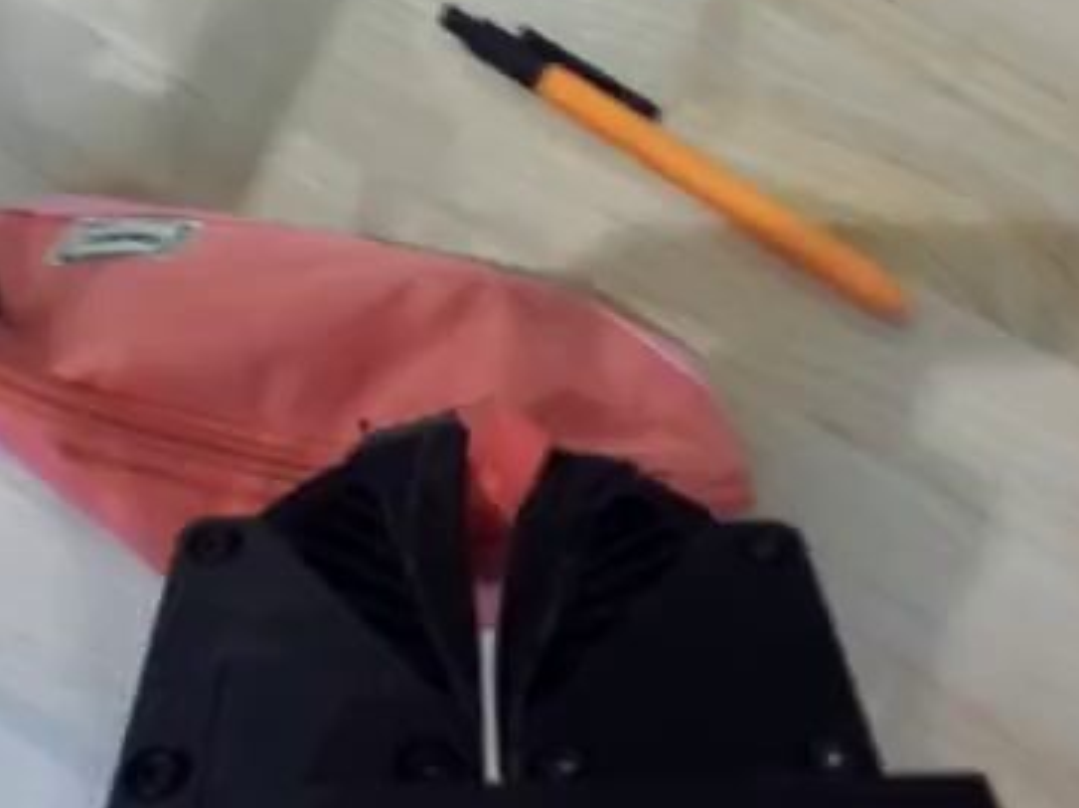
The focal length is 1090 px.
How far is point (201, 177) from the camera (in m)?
0.32
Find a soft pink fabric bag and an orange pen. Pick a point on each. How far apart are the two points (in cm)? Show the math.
Soft pink fabric bag: at (210, 341), depth ≈ 23.5 cm
Orange pen: at (585, 96), depth ≈ 29.1 cm
Offset across the image ≈ 10.9 cm
Depth offset = 29.1 - 23.5 = 5.6 cm
Straight-line distance = sqrt(offset across the image^2 + depth offset^2) = sqrt(10.9^2 + 5.6^2) = 12.3 cm
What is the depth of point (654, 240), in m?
0.30
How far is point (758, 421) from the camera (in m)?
0.30
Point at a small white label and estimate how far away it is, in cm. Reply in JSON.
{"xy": [102, 237], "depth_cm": 24.9}
